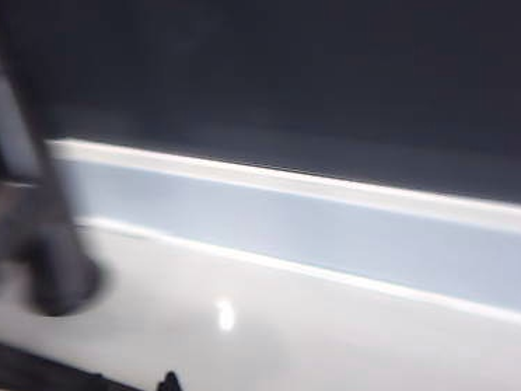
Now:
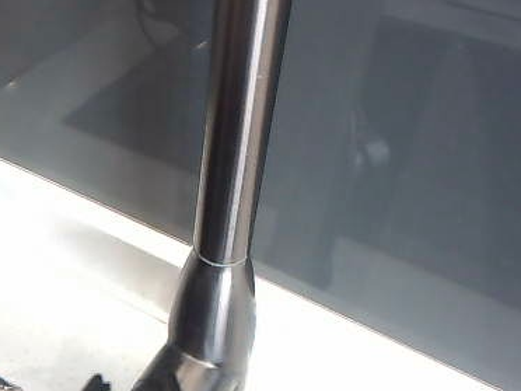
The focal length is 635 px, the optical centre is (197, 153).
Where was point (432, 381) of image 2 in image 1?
[245, 181]
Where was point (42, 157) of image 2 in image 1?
out of view
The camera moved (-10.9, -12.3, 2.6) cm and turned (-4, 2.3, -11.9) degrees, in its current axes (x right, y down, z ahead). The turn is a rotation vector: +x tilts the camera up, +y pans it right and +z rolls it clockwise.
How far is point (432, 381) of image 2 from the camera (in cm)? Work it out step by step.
In image 1: (245, 181)
Lens distortion: small
Corrected for the turn = (245, 181) rotated by (4, -2.3, 11.9) degrees = (217, 144)
Parallax in y = 144 - 381 = -237 px
Pixels from centre = 144 - 153 = -9 px
Depth = (focal length * move down - pixels from centre * move ahead) / parallax = (635 * (-12.3) - (-9) * 2.6) / (-237) = (-7810.5 - (-23.4)) / (-237) = -7787.1 / (-237) = 32.9 cm
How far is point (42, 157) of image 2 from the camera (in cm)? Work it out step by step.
In image 1: out of view, so can't triangulate
Depth: about 43.0 cm
